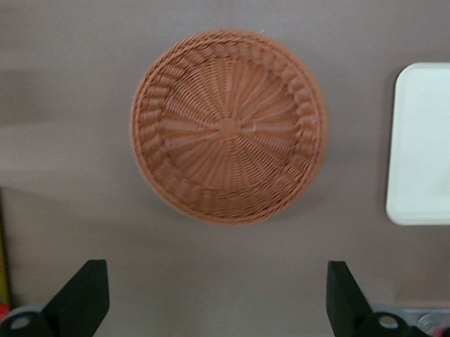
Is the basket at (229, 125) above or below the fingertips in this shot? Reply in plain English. In the shot, the basket at (229, 125) is above the fingertips.
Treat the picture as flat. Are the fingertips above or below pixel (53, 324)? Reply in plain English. In the picture, the fingertips are above pixel (53, 324).
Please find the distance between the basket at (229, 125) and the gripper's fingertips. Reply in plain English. I'd put it at 43.8 centimeters.
